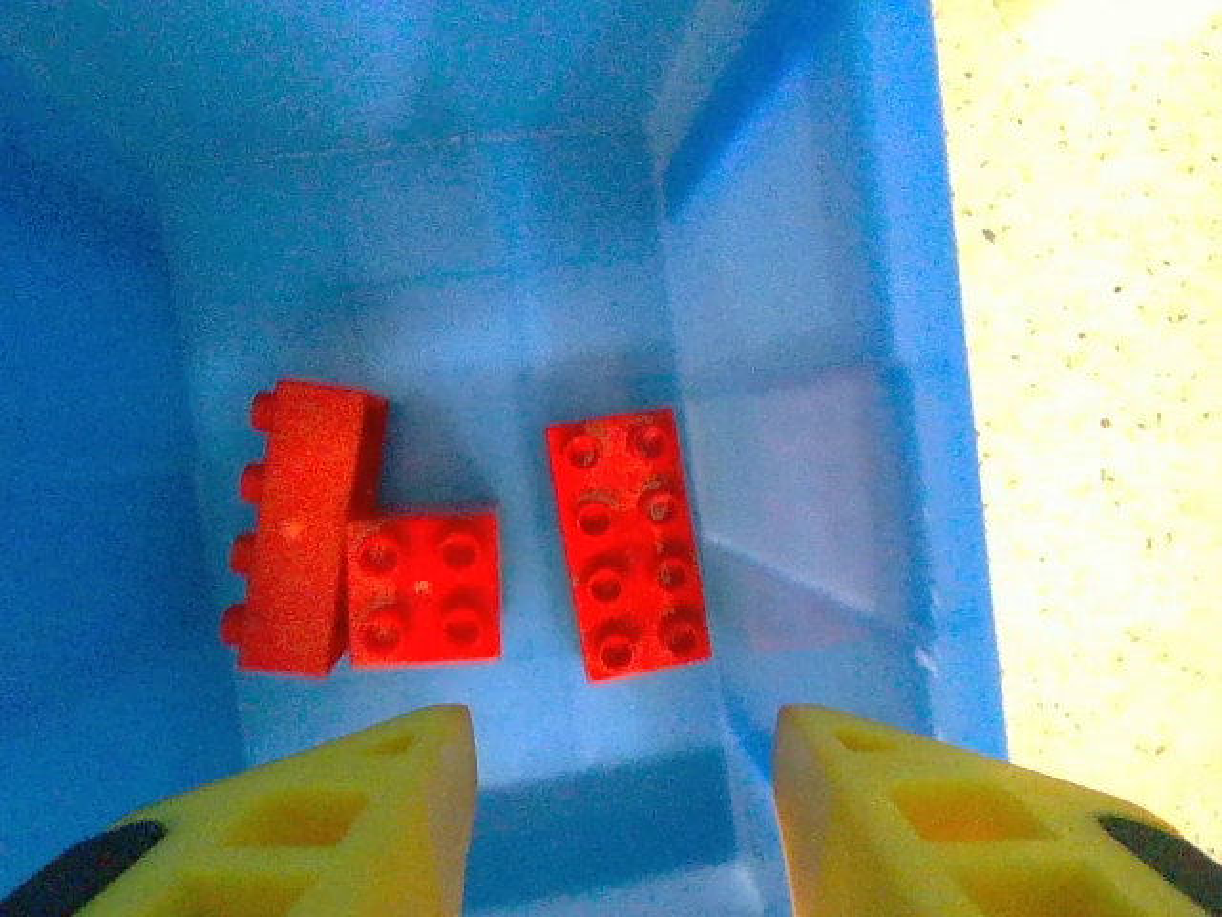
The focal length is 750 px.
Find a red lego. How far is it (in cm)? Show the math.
Position in the image: (316, 478)
Edge pixels: (283, 670), (322, 386)
Size in the image = sqrt((322 - 283)**2 + (670 - 386)**2) = 287 px
Physical size ~ 6.2 cm
Distance = focal length * physical size / size in the image = 750 * 6.2 / 287 = 16.2 cm
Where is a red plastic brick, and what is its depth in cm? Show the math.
Position in the image: (617, 467)
Edge pixels: (608, 417), (650, 669)
Size in the image = sqrt((650 - 608)**2 + (669 - 417)**2) = 255 px
Physical size ~ 6.2 cm
Distance = focal length * physical size / size in the image = 750 * 6.2 / 255 = 18.2 cm
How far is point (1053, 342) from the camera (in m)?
0.22
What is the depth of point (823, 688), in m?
0.13
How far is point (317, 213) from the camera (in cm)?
18.8
